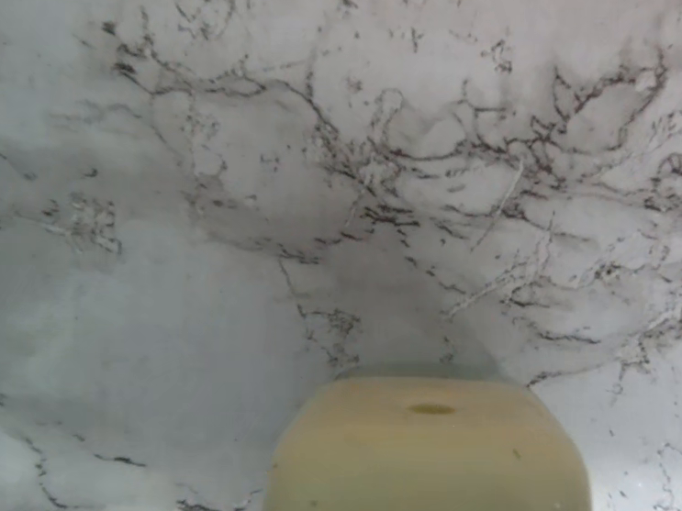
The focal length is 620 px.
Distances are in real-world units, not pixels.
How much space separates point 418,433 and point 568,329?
0.275ft

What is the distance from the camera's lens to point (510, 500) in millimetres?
86

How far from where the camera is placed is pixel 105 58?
0.176 m

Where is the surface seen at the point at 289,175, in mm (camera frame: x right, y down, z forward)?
(-12, -19, 170)

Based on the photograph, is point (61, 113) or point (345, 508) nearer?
point (345, 508)

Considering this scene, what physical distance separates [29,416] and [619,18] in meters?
0.186

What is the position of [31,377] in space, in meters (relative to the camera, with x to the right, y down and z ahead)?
(-0.081, 0.032, 0.178)

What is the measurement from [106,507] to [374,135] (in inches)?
4.73

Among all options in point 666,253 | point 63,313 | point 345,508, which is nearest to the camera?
point 345,508

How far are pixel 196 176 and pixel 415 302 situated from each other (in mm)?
65

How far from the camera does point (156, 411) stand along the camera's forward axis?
0.174m

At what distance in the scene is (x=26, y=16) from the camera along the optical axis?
0.179 meters

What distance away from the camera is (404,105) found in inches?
6.56

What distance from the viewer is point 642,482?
6.14 inches

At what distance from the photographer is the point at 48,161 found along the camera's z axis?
0.178m

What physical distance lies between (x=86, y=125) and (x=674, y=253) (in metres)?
0.159

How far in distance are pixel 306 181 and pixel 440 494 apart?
100mm

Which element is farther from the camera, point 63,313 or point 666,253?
point 63,313

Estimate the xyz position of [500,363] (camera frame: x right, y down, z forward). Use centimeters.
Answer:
(4.5, 2.8, 16.2)

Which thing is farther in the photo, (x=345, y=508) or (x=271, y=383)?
(x=271, y=383)

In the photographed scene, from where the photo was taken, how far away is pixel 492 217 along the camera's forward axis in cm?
16.3

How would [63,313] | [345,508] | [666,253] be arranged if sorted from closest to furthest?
[345,508] → [666,253] → [63,313]

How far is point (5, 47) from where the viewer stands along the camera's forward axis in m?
0.180
